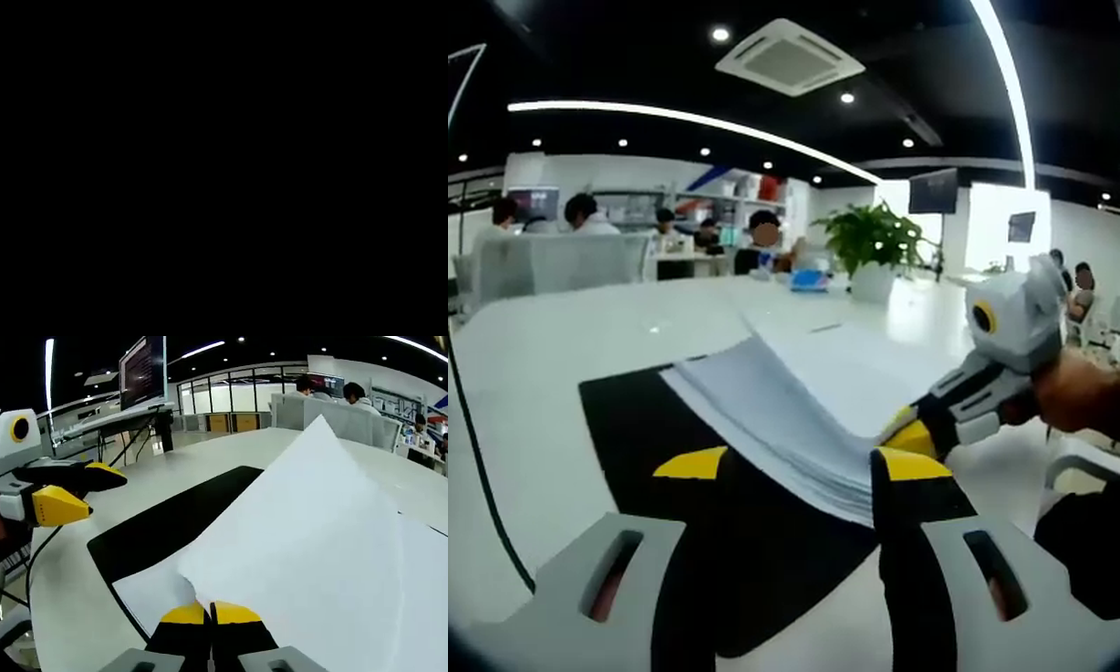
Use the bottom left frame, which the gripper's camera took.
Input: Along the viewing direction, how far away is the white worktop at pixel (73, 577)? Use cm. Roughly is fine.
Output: 14 cm
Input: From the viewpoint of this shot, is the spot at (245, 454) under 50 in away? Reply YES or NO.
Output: YES
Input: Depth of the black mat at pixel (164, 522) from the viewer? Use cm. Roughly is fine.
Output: 22 cm
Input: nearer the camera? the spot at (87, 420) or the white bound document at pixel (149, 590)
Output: The white bound document at pixel (149, 590)
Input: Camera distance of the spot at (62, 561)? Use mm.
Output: 158 mm
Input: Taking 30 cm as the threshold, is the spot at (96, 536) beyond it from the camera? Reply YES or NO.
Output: NO
